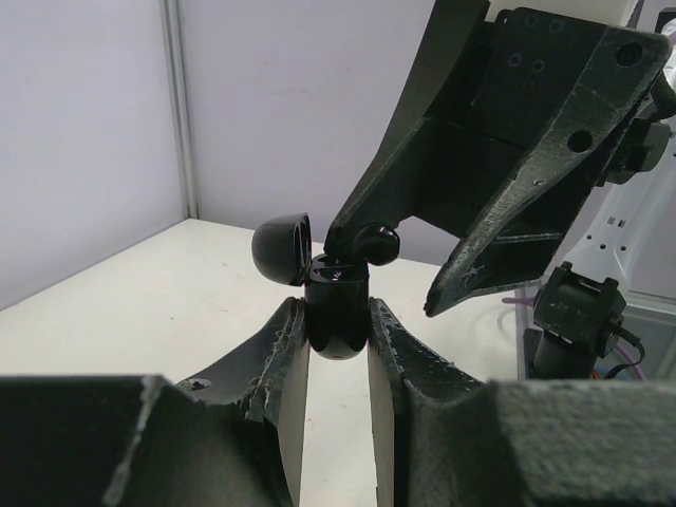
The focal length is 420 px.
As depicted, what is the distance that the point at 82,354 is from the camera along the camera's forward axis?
0.51 m

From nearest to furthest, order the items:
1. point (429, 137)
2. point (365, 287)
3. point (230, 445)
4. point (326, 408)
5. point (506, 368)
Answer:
point (230, 445) → point (365, 287) → point (429, 137) → point (326, 408) → point (506, 368)

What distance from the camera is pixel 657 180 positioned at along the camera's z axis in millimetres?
421

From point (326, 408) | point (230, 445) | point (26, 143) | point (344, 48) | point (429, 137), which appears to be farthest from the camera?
point (344, 48)

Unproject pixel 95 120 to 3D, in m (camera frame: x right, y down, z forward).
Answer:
(-0.417, -0.235, 0.704)

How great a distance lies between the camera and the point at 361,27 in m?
0.71

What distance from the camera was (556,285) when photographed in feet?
1.49

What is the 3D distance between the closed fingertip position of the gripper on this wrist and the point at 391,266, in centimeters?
63.0

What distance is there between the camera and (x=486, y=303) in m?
0.67

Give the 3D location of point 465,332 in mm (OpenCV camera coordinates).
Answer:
(182, 107, 595)

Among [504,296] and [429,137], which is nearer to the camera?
[429,137]

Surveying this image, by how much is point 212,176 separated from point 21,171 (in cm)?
38.3

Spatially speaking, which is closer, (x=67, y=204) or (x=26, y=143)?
(x=26, y=143)

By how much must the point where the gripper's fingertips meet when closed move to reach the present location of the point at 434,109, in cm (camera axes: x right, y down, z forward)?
(3.9, -7.9, 2.0)

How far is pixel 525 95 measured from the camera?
17.1 centimetres

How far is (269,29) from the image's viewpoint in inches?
30.17

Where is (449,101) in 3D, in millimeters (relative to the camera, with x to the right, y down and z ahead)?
(47, -66, 176)

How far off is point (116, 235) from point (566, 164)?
826mm

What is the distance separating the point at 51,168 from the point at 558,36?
2.397 ft

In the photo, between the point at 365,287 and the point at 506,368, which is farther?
the point at 506,368

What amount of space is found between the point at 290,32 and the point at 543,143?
0.73 metres

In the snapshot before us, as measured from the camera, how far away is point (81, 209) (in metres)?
0.71

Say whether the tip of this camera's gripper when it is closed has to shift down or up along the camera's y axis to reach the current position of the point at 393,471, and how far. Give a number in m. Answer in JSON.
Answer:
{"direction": "down", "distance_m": 0.019}

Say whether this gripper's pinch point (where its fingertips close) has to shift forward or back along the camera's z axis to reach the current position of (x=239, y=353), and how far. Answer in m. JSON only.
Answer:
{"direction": "back", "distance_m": 0.056}

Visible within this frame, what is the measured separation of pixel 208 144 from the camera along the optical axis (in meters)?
0.91

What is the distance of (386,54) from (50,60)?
52.9 cm

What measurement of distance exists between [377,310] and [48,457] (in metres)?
0.10
